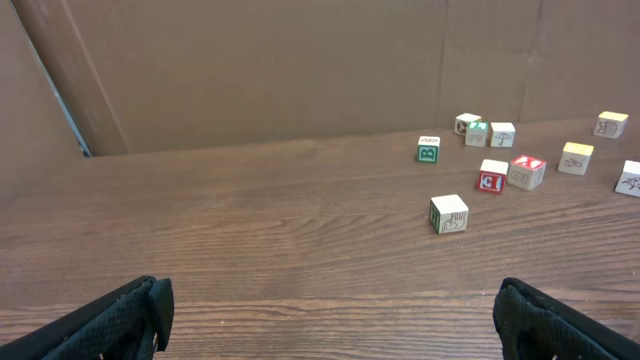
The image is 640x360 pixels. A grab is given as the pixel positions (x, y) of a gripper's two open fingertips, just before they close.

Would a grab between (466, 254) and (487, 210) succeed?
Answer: No

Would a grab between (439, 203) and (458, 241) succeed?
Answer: Yes

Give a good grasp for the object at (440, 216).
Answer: [[423, 223], [470, 217]]

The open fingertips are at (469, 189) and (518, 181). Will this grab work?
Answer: No

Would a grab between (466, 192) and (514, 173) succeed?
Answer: No

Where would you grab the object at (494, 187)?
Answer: [[467, 169], [518, 199]]

